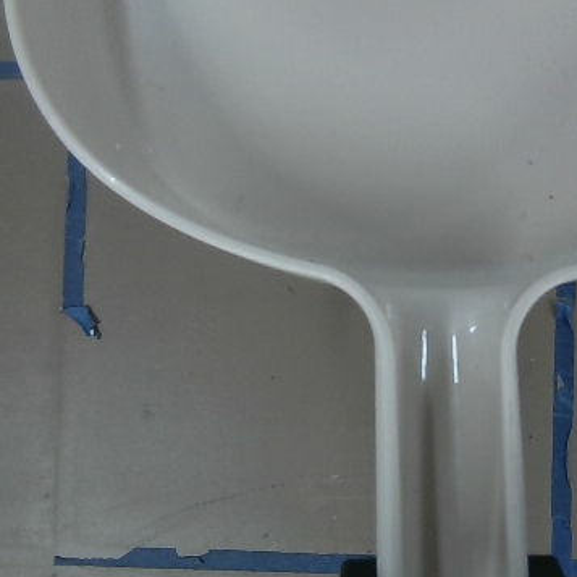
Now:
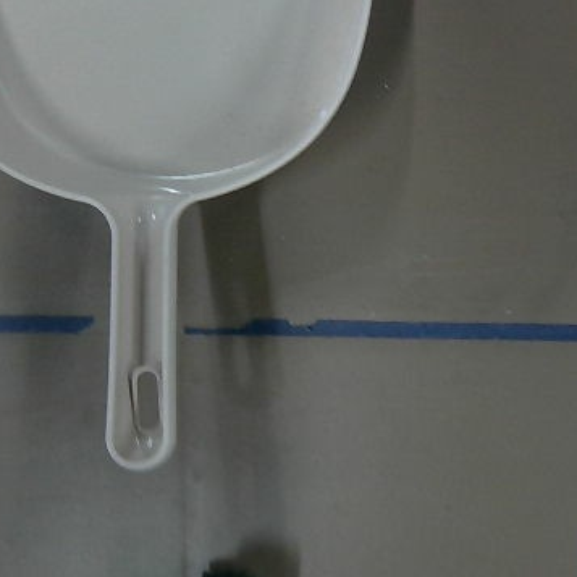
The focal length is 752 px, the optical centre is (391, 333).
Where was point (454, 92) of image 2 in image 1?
hidden
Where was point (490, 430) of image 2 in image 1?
out of view
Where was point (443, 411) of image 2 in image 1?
out of view
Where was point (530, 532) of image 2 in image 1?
out of view
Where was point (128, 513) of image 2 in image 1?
out of view
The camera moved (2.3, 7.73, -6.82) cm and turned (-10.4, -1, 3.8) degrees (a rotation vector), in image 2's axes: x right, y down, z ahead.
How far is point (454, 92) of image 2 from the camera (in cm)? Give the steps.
Same point in image 1: hidden, so can't triangulate
Depth ~ 43.5 cm
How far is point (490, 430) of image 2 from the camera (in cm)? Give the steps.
Same point in image 1: out of view, so can't triangulate
Depth ~ 47.2 cm
